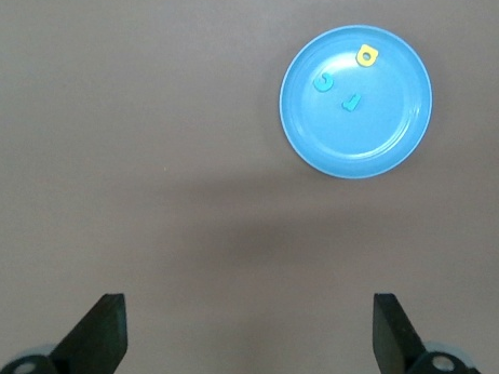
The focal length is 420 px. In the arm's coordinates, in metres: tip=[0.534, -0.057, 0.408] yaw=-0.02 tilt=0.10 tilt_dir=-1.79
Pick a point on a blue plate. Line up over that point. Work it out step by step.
Blue plate: pixel (356, 96)
Going straight down, the gripper lands at: (276, 134)
Offset right in the picture ~ 0.108 m
Offset up in the picture ~ 0.049 m
Picture right, in the arm's axes = (cos(yaw), sin(yaw)) = (cos(-0.02), sin(-0.02)) = (1.000, -0.020)
Picture up, in the arm's axes = (-sin(yaw), cos(yaw)) = (0.020, 1.000)
Move = offset right * picture right + offset up * picture up = 0.108 * (1.000, -0.020) + 0.049 * (0.020, 1.000) = (0.109, 0.047) m
Goal = tip + move = (0.534, -0.057) + (0.109, 0.047) = (0.643, -0.010) m
Distance to move = sqrt(0.109**2 + 0.047**2) = 0.119 m
Already lined up (within 0.02 m)? 0.119 >= 0.02, so no
